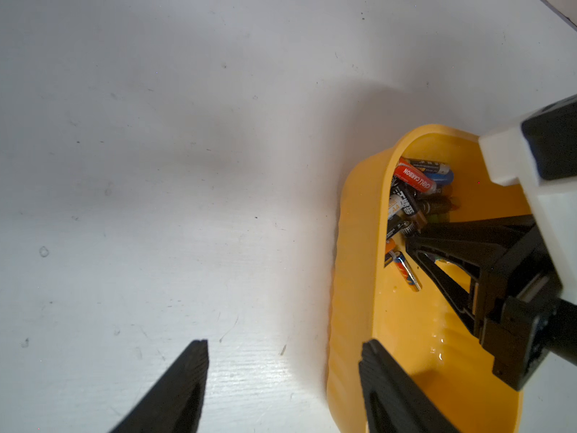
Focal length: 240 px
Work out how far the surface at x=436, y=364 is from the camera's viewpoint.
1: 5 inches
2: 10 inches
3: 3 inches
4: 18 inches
2
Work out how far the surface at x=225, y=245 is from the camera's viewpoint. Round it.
7 inches
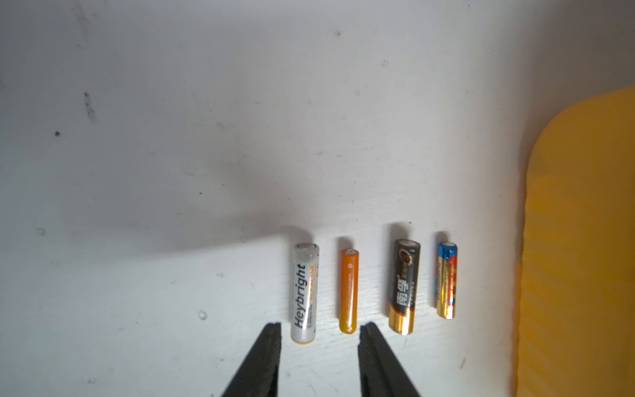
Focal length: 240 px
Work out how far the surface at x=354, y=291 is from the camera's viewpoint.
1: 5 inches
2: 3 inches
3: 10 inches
1
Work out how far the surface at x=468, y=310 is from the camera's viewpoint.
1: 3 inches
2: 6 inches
2
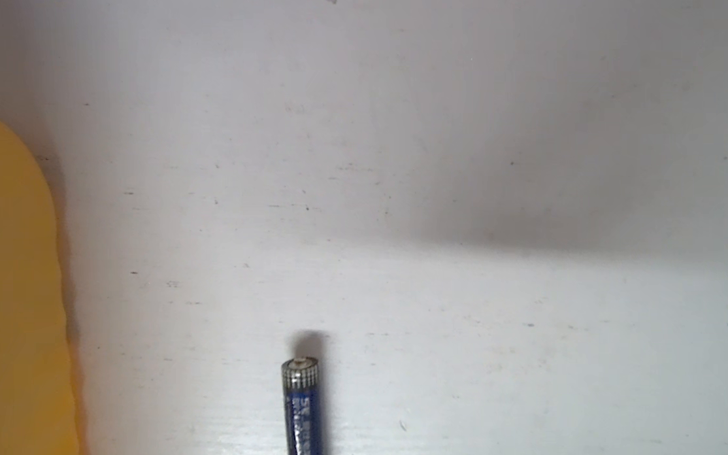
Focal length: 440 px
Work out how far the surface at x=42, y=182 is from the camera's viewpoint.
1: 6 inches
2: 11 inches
1
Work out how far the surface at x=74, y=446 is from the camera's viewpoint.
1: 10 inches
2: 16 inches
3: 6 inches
3
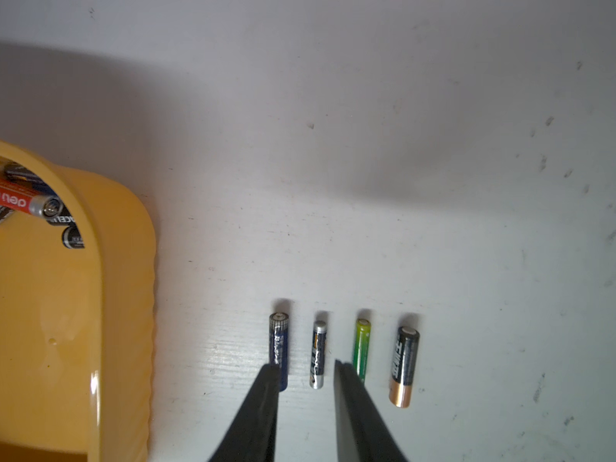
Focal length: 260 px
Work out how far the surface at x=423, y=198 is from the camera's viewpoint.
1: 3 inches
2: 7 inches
2
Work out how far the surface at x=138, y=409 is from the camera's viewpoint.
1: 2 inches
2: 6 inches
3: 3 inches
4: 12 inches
2
